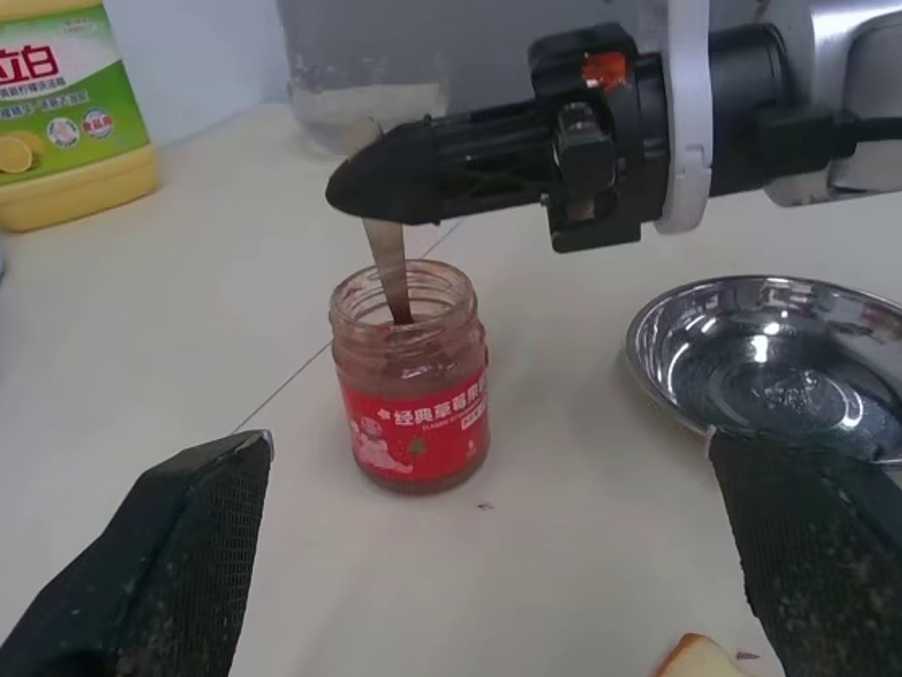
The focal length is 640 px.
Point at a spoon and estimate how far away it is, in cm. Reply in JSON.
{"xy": [389, 271], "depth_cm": 21.8}
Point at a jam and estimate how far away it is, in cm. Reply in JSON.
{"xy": [408, 374], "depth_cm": 22.0}
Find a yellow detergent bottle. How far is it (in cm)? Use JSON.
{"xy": [36, 106], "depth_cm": 48.1}
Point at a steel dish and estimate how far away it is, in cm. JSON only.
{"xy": [795, 365], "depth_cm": 29.4}
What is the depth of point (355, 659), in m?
0.208
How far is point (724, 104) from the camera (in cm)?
17.3
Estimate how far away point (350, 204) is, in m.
0.202
